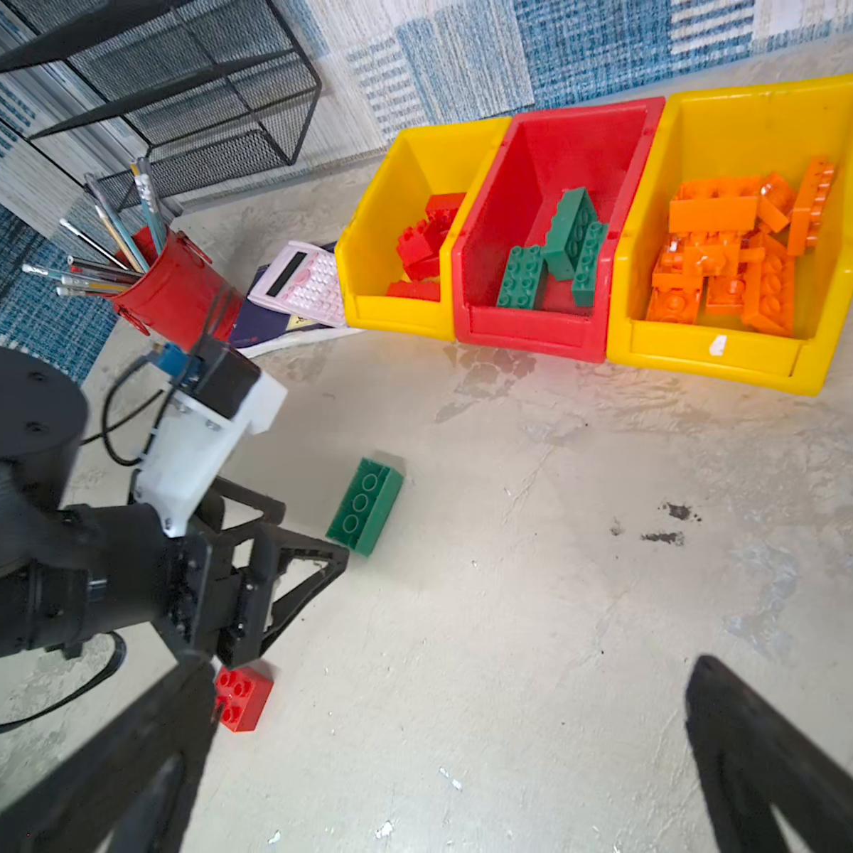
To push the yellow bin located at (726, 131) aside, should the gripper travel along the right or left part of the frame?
right
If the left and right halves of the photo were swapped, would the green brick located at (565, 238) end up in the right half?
no
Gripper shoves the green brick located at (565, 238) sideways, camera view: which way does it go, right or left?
right
